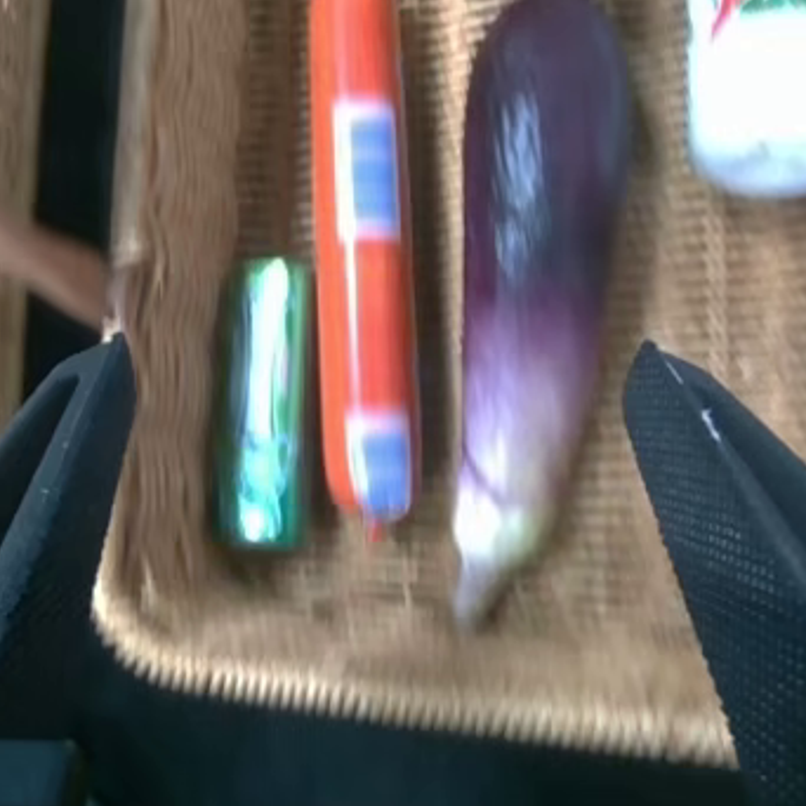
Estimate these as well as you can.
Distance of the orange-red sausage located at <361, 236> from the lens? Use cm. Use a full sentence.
The distance between the lens and the orange-red sausage located at <361, 236> is 21.7cm.

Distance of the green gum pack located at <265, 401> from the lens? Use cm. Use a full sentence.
The distance between the lens and the green gum pack located at <265, 401> is 22.6cm.

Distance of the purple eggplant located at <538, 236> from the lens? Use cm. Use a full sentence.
The distance between the lens and the purple eggplant located at <538, 236> is 19.5cm.

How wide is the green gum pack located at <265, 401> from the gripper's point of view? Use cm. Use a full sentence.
The width across the green gum pack located at <265, 401> works out to 2.7cm.

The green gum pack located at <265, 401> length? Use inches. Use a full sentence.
Along its longest axis, the green gum pack located at <265, 401> measures 3.4in.

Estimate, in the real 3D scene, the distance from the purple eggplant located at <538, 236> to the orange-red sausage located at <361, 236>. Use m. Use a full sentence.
The segment joining the purple eggplant located at <538, 236> and the orange-red sausage located at <361, 236> has a length of 0.049m.

